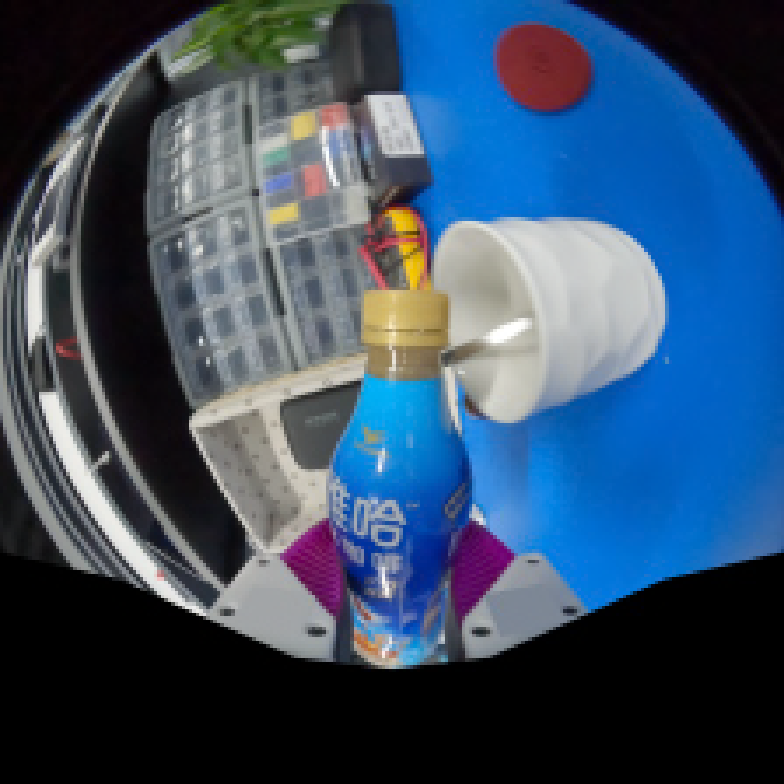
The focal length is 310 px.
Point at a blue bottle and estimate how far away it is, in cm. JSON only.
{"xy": [397, 488], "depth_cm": 8.5}
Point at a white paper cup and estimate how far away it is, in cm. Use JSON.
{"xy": [593, 299], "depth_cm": 8.2}
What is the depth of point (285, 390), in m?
0.341
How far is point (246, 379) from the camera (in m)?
0.408
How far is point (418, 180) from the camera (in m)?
0.270
